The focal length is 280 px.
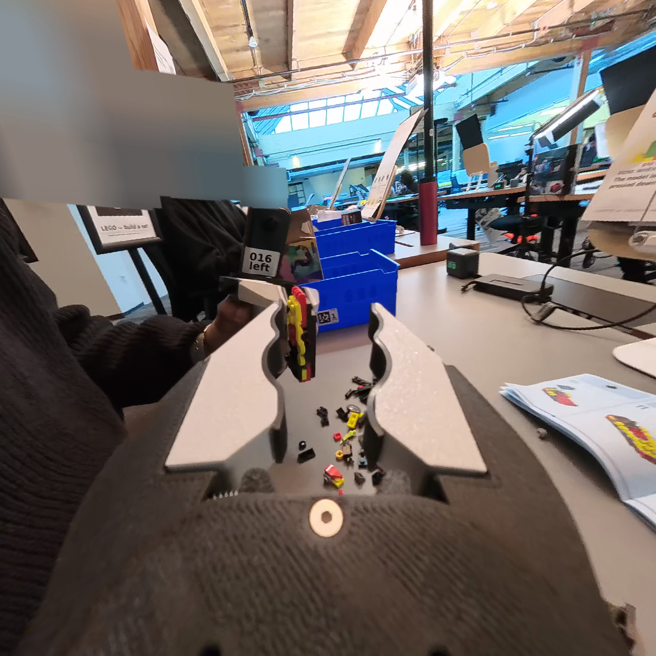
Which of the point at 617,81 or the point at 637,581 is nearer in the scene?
the point at 637,581

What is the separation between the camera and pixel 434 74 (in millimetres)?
4878

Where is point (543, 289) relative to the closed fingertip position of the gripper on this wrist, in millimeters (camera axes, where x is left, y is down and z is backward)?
(-363, -50, -311)

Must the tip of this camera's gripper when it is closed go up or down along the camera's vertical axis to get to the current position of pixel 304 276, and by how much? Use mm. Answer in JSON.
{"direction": "up", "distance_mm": 92}

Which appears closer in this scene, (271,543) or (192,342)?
(271,543)

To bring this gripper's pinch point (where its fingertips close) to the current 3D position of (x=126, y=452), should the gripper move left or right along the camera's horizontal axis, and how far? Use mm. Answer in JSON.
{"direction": "left", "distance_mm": 47}

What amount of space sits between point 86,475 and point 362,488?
21.3cm

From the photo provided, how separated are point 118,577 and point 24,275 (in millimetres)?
288

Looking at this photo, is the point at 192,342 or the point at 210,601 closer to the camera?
the point at 210,601

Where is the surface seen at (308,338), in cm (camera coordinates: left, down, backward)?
(1.2, 0.7, -17.3)

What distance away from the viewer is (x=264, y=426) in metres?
0.07

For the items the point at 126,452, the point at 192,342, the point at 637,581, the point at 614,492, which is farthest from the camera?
the point at 192,342

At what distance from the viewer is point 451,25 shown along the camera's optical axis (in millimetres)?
4686

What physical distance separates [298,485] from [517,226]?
3.14 metres

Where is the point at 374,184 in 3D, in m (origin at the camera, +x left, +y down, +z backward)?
(-0.237, -0.731, -1.401)

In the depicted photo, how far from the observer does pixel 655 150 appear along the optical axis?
26.8cm

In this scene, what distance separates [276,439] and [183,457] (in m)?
0.02

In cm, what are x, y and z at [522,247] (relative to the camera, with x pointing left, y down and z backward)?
(-159.0, -65.9, -225.3)

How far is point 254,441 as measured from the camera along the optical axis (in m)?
0.07

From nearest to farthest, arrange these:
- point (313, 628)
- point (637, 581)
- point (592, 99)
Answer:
point (313, 628) < point (637, 581) < point (592, 99)

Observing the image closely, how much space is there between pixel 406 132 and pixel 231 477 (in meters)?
1.40

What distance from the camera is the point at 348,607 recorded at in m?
0.04

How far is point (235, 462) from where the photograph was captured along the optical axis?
0.209 feet

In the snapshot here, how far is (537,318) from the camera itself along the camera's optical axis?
421mm

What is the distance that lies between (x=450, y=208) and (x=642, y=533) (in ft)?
11.53

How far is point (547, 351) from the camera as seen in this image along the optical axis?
358mm

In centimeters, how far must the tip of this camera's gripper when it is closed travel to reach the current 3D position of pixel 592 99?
239.0
